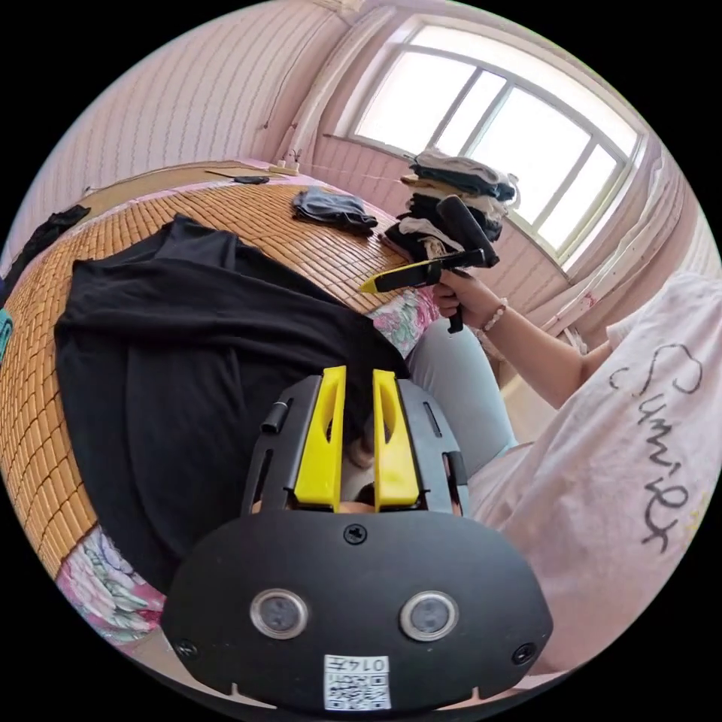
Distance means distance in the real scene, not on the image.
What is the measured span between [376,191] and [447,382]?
169.0 cm

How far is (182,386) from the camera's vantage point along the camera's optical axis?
15.7 centimetres

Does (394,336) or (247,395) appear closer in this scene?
(247,395)

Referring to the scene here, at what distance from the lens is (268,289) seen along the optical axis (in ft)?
0.834

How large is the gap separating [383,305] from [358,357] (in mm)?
159

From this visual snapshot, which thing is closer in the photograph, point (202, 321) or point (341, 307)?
point (202, 321)

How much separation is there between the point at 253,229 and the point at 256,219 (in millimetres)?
80

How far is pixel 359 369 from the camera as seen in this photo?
274 mm

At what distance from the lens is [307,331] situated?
0.814 feet

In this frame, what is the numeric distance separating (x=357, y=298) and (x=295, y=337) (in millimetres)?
165

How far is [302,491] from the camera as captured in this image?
0.198 feet

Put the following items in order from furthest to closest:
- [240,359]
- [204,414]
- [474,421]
[474,421], [240,359], [204,414]

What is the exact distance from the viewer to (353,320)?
293mm

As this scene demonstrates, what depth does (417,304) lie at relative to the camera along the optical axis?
1.480 feet

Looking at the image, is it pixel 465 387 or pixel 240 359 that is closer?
pixel 240 359

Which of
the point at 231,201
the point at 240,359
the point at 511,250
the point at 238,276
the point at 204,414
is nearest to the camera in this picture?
the point at 204,414

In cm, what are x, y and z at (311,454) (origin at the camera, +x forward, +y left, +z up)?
(7.2, 1.9, -3.1)

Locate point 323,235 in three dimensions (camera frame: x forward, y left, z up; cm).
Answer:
(47.4, 10.2, 33.9)

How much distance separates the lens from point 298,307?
0.263 m

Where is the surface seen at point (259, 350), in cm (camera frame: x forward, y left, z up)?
(21.0, 11.0, 1.9)

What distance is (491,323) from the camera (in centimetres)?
26.7

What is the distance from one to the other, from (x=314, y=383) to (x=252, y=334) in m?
0.155

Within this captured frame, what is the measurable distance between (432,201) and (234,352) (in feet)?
2.092
